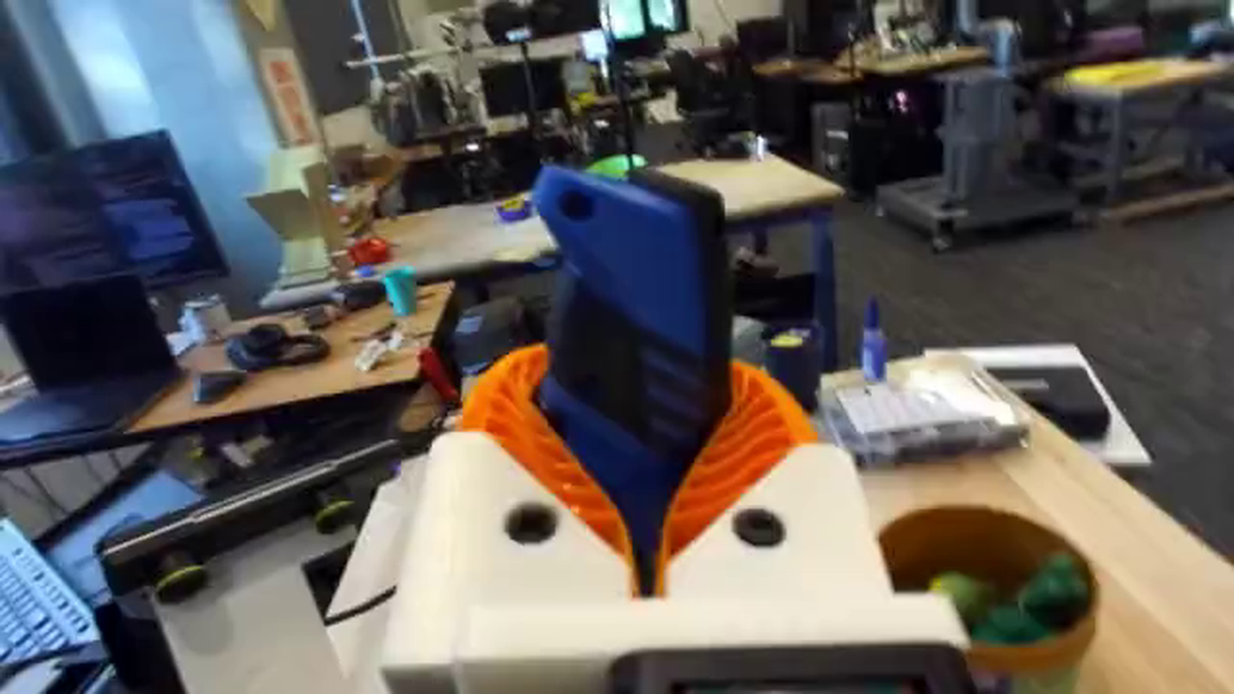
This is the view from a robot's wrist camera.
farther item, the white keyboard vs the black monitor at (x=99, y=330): black monitor
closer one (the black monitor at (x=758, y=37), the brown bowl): brown bowl
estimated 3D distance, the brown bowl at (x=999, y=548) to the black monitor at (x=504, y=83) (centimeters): 498.8
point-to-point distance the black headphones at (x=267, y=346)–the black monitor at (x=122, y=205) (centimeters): 49.1
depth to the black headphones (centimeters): 163.0
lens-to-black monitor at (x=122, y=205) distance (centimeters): 166.4
